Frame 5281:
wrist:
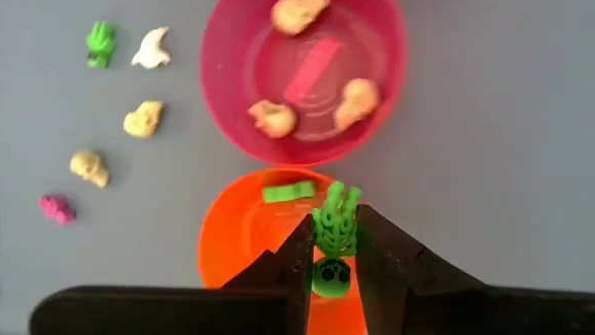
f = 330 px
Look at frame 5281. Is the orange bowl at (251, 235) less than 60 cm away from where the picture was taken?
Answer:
Yes
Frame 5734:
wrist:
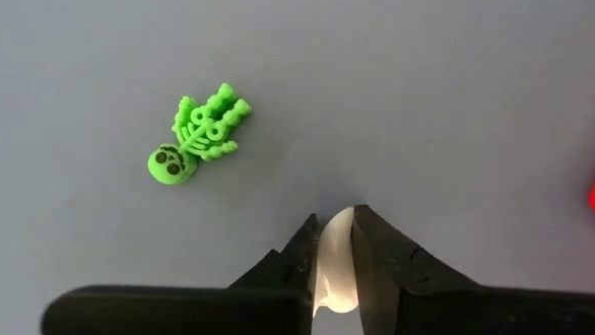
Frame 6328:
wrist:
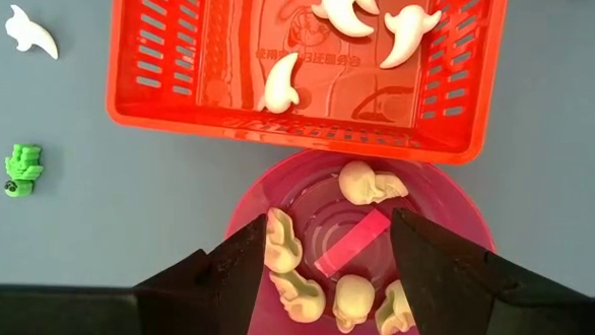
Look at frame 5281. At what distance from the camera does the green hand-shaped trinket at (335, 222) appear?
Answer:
~9.8 cm
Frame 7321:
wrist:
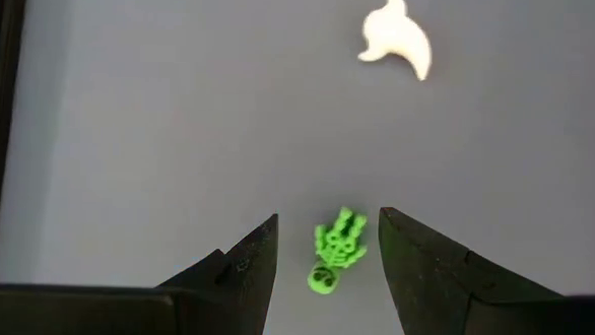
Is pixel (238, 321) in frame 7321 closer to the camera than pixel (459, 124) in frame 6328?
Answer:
Yes
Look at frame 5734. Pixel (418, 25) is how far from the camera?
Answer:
~10.1 cm
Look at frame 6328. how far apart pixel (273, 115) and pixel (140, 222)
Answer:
~10.9 cm
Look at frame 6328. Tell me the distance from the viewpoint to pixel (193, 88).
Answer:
~18.5 cm
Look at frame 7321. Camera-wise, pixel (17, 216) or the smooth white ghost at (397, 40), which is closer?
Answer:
The smooth white ghost at (397, 40)
